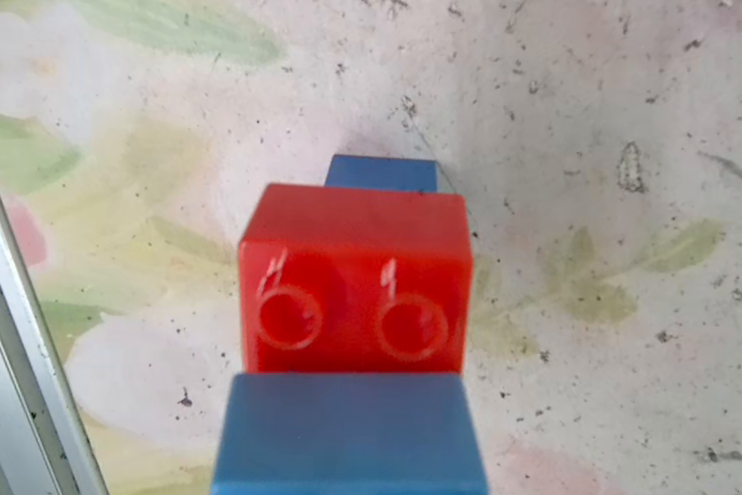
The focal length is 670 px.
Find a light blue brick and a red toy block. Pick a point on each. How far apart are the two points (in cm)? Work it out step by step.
Light blue brick: pixel (348, 477), depth ≈ 7.7 cm
Red toy block: pixel (355, 265), depth ≈ 9.3 cm
Difference in the image plane ≈ 2.1 cm
Depth difference = 9.3 - 7.7 = 1.6 cm
Distance = √(difference in the image plane² + depth difference²) = √(2.1² + 1.6²) = 2.6 cm
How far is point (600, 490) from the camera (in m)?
0.247
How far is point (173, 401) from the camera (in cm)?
25.3
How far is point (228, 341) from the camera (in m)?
0.240
